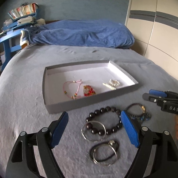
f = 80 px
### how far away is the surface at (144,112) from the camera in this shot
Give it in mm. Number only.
204

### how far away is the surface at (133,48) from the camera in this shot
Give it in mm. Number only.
1482

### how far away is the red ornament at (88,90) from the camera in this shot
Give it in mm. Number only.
242

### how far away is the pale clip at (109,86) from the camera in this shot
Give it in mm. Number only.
276

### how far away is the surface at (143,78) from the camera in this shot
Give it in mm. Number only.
364

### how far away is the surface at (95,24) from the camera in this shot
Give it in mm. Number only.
882

